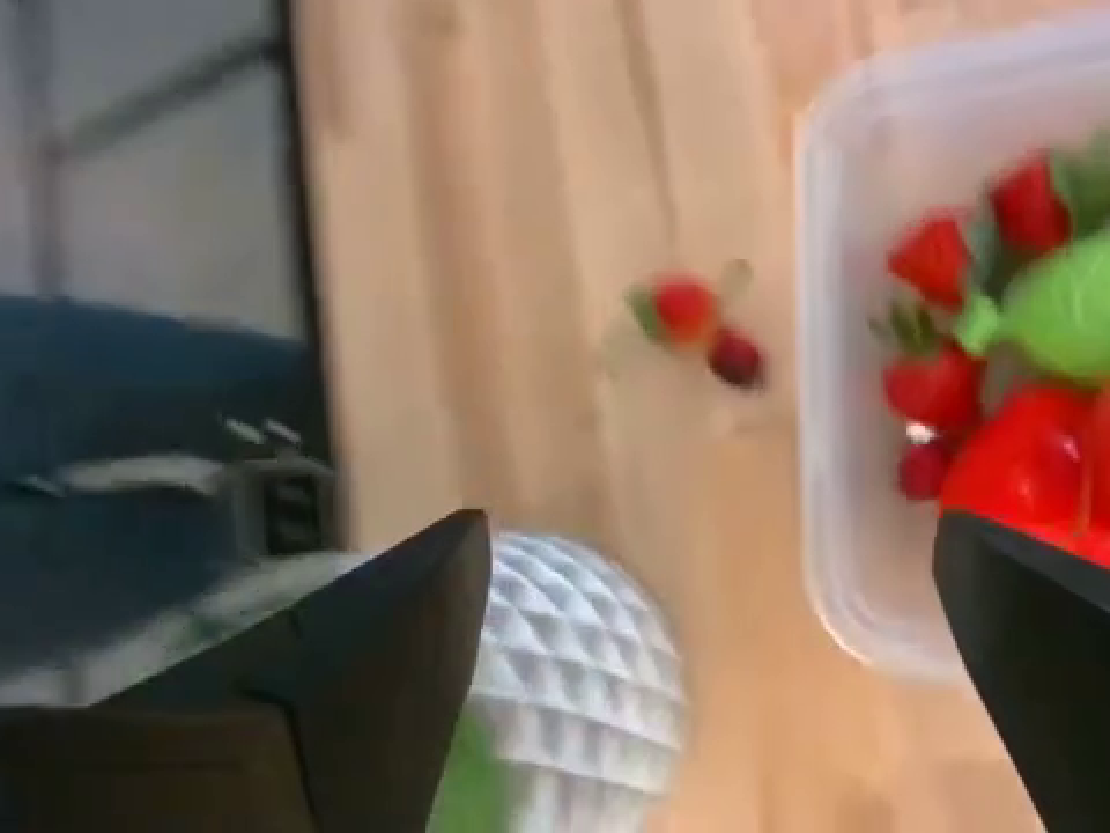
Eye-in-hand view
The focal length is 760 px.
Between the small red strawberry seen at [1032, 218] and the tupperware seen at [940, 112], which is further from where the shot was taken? the tupperware
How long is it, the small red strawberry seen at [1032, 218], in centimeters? roughly 2.9 centimeters
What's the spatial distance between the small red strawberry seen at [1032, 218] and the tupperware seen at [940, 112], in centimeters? roughly 6.5 centimeters
